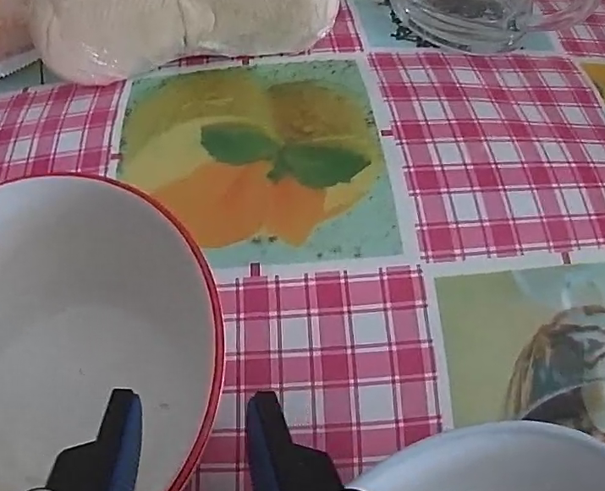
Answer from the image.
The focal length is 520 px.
### I'd like to know which is nearer the camera: the surface at (422, 216) or the surface at (78, 311). Reply in plain English.
The nearer to the camera, of the surface at (422, 216) and the surface at (78, 311), is the surface at (78, 311).

### What's the camera depth reading for the surface at (372, 423)? Roughly is fine. Reply in plain English.
The photo places the surface at (372, 423) at a depth of 6 inches.

### I want the depth gap: how far behind the surface at (56, 260) is the surface at (565, 339)? Roughly is fine. Reply in plain English.
Seen from the camera, the surface at (565, 339) lies further off than the surface at (56, 260) by about 1 inch.

### What's the camera depth reading for the surface at (366, 482)? Roughly is fine. Reply in plain English.
The surface at (366, 482) has a depth from the camera of 4 inches.

### How much distance separates the camera from the surface at (143, 163)? Roughly is fine. Reply in plain English.
Relative to the camera, the surface at (143, 163) sits at a depth of 8 inches.

### I'd like to know the distance between the surface at (565, 339) and the surface at (56, 260). Roughly is fine. Reply in plain English.
The surface at (56, 260) lies at a distance from the surface at (565, 339) of about 7 inches.

